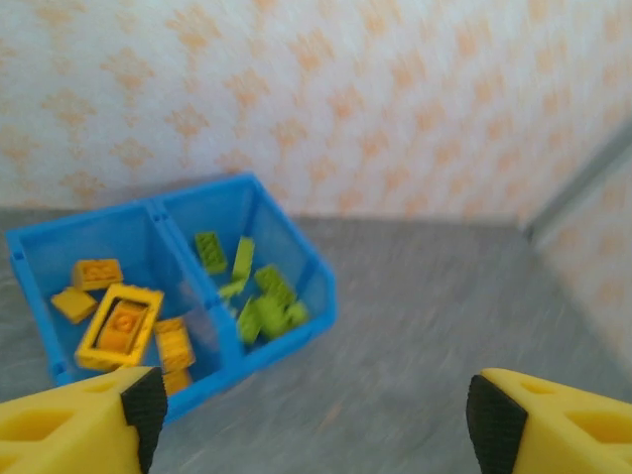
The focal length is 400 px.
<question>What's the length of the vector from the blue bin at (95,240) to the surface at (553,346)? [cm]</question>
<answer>roughly 73.6cm</answer>
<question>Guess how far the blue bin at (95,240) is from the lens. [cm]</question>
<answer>roughly 47.6cm</answer>
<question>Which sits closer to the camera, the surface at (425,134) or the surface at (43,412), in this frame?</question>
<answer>the surface at (43,412)</answer>
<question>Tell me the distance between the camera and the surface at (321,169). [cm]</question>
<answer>roughly 65.7cm</answer>
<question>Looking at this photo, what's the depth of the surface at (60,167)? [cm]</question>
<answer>roughly 54.7cm</answer>
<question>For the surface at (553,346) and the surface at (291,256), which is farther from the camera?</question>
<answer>the surface at (553,346)</answer>
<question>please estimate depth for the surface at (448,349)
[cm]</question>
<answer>roughly 61.6cm</answer>
